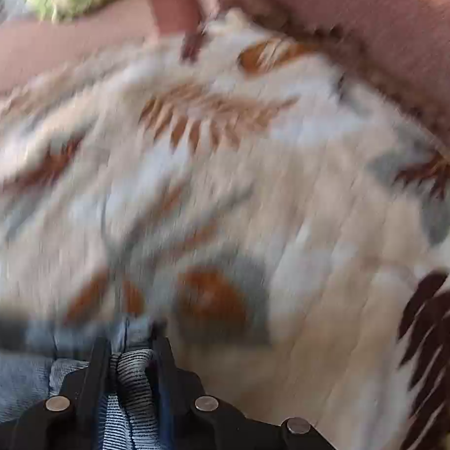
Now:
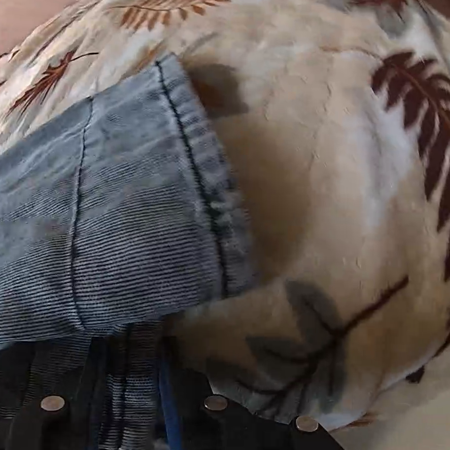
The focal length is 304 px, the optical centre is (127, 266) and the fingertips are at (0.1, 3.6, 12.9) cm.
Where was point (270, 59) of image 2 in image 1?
[307, 267]
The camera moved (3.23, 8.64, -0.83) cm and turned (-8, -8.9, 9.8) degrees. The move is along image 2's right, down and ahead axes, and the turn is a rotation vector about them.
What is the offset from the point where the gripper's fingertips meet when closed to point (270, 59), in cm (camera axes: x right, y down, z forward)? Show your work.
Match in image 1: (307, 267)
Lens distortion: too large to triangulate
Estimated depth ≈ 13.5 cm
Right of the camera ≈ 8.6 cm
Down from the camera ≈ -12.3 cm
From the fingertips = (right, down, depth) - fingertips = (8.6, -12.3, 13.5) - (0.1, 3.6, 12.9) = (8.5, -15.9, 0.6) cm
Between the fingers? no
